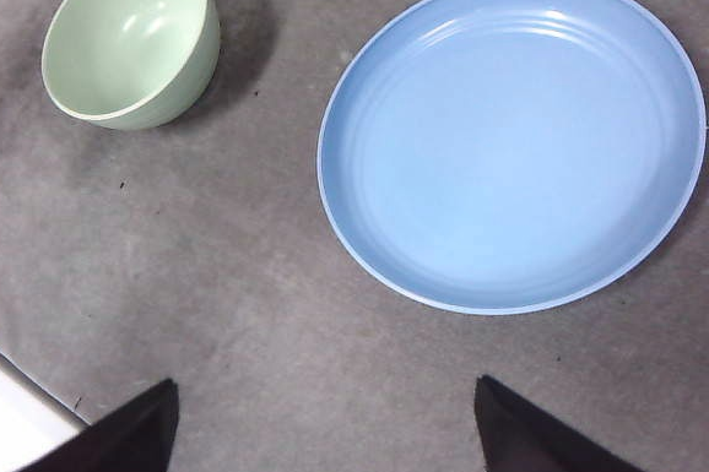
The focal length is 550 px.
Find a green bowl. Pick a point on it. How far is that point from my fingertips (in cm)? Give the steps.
Where the fingertips would meet: pixel (330, 395), depth ≈ 12.3 cm
Green bowl: pixel (129, 57), depth ≈ 43.7 cm
Forward = object depth - fingertip depth = 43.7 - 12.3 = 31.4 cm
Right of the fingertips ≈ -15.6 cm
Down from the fingertips ≈ -19.2 cm
Distance = √(forward² + right² + down²) = √(31.4² + (-15.6)² + (-19.2)²) = 40.0 cm
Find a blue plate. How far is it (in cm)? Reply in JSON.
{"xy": [514, 133], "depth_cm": 32.3}
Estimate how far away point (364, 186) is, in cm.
33.9
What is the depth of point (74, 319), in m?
0.398
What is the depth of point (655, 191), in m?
0.280
